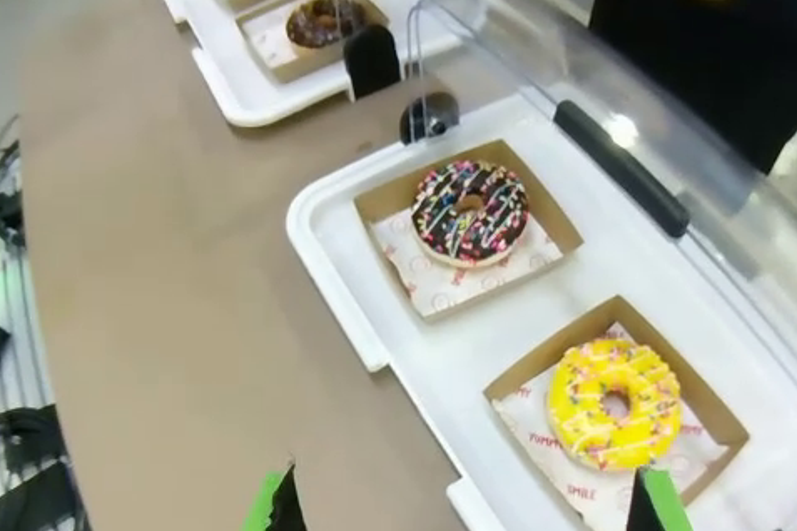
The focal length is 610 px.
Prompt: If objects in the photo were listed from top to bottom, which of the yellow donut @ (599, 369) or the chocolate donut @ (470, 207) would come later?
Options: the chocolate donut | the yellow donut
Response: the yellow donut

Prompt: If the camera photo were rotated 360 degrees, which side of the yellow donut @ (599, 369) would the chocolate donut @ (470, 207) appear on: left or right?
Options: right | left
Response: left

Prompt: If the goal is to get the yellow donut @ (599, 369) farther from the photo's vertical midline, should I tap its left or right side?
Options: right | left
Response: left

